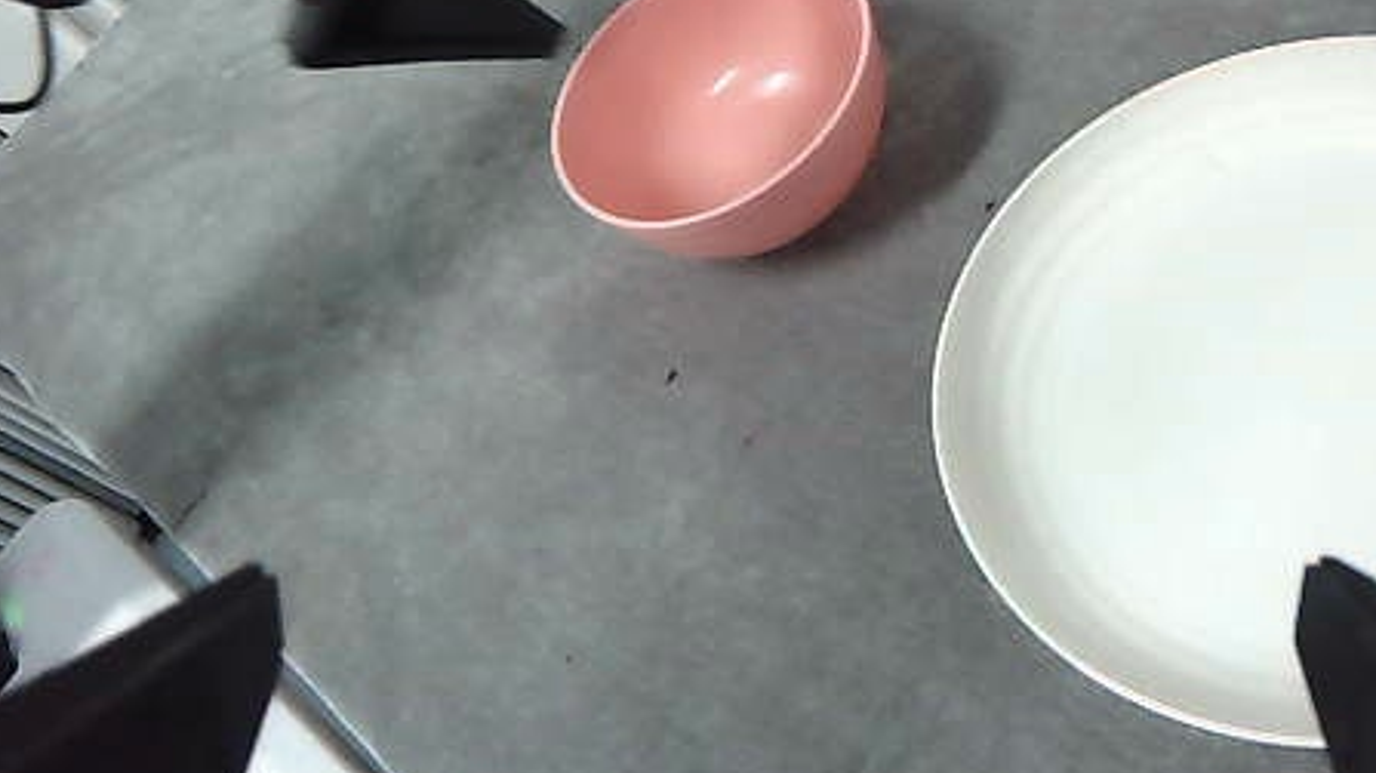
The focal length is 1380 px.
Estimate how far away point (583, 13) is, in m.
0.605
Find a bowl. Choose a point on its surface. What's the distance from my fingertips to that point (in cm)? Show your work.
Where the fingertips would meet: pixel (799, 606), depth ≈ 12.3 cm
Bowl: pixel (724, 100), depth ≈ 52.1 cm
Forward = object depth − fingertip depth = 52.1 − 12.3 = 39.8 cm
Right of the fingertips ≈ -2.5 cm
Down from the fingertips ≈ -9.5 cm
Distance = √(forward² + right² + down²) = √(39.8² + (-2.5)² + (-9.5)²) = 41.0 cm
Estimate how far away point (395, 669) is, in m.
0.460
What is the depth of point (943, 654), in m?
0.381
